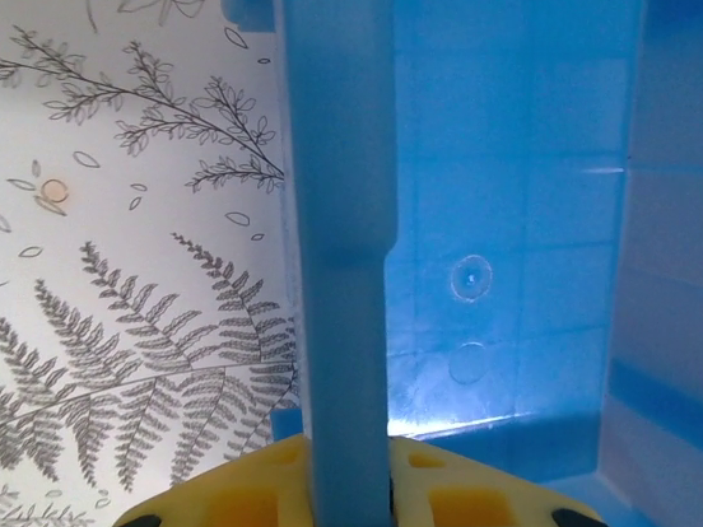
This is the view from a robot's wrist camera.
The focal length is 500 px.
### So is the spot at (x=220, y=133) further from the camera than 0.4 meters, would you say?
No.

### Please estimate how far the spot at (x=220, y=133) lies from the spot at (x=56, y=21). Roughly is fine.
Approximately 0.06 meters.

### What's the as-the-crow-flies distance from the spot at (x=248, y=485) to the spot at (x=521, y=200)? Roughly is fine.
Approximately 0.15 meters.

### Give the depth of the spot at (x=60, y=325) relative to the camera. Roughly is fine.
Approximately 0.17 meters.

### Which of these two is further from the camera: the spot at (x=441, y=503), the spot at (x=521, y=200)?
The spot at (x=521, y=200).

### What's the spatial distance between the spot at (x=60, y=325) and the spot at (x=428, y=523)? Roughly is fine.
Approximately 0.15 meters.

